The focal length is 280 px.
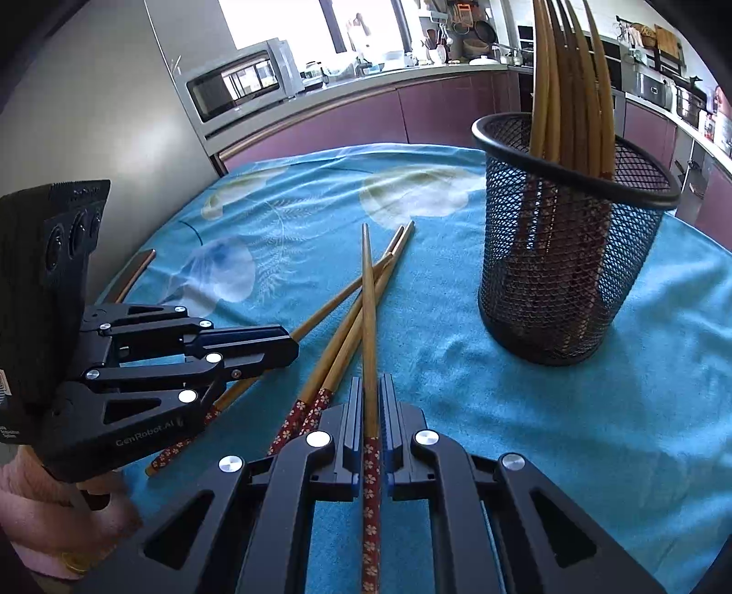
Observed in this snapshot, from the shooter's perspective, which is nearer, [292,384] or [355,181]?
[292,384]

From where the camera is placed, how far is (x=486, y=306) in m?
0.140

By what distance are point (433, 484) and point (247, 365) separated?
9.9cm

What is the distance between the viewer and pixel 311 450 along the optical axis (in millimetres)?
74

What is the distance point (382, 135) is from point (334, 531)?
3.686ft

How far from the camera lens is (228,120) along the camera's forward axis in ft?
2.147

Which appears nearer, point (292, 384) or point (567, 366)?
point (567, 366)

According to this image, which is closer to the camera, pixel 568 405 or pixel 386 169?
pixel 568 405

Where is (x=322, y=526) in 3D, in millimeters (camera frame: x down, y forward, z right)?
(93, 98, -20)

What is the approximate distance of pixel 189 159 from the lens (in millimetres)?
434

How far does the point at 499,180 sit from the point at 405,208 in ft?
0.498

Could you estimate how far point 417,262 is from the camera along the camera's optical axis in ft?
0.612

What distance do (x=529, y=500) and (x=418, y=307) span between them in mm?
124

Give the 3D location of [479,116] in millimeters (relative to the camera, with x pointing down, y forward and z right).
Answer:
(-1259, 1331, 702)

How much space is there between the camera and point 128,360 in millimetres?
116

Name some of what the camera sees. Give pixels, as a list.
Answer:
- microwave [237,82]
- black mesh holder [568,237]

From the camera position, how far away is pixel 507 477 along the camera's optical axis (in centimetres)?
5.9

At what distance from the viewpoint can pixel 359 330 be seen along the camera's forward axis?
0.513 feet
